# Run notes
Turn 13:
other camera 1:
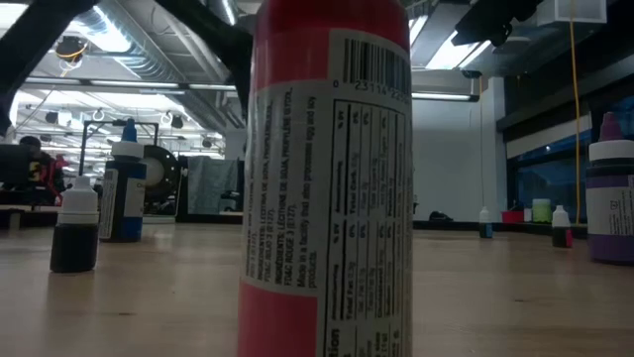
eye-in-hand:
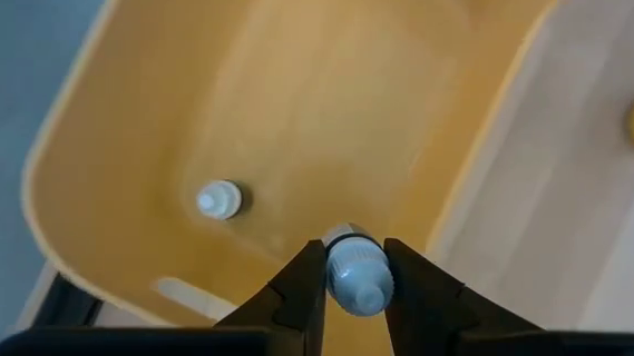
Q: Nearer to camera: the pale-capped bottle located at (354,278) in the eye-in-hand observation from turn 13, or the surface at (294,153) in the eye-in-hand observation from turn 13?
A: the pale-capped bottle located at (354,278) in the eye-in-hand observation from turn 13
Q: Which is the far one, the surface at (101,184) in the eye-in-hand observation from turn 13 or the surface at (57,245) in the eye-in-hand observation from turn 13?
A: the surface at (101,184) in the eye-in-hand observation from turn 13
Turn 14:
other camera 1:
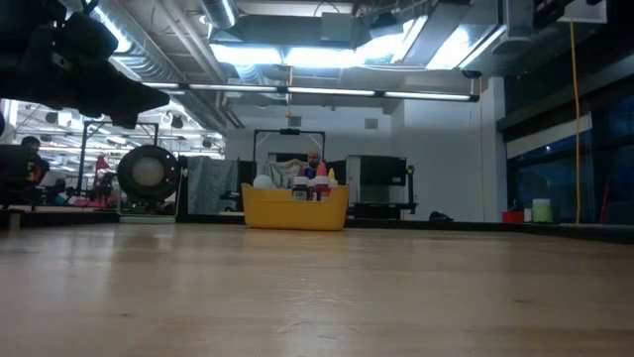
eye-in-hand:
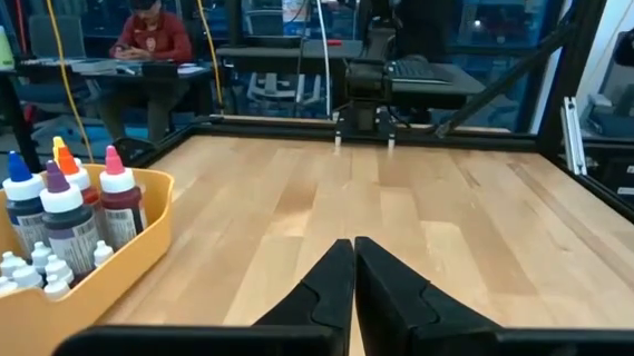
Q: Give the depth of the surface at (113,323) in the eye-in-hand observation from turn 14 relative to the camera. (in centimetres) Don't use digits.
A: twenty-nine centimetres
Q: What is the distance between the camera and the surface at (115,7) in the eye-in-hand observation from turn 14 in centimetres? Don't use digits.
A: three hundred forty-one centimetres
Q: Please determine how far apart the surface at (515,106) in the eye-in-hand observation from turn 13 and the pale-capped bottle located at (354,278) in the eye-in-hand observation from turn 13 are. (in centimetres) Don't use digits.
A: sixteen centimetres
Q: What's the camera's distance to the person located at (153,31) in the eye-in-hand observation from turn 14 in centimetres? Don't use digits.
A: two hundred fifty-four centimetres
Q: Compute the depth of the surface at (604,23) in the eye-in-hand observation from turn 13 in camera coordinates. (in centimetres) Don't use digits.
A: twenty centimetres
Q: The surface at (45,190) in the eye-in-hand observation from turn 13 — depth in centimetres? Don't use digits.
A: twelve centimetres
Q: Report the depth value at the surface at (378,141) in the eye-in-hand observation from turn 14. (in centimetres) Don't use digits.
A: seventy-four centimetres
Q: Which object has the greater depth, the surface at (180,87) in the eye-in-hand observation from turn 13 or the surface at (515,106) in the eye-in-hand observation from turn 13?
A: the surface at (515,106) in the eye-in-hand observation from turn 13
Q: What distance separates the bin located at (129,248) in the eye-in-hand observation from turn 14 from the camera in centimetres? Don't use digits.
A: thirty-one centimetres
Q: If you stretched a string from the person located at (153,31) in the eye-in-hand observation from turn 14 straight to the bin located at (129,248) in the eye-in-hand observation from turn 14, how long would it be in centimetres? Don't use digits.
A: two hundred sixty-six centimetres
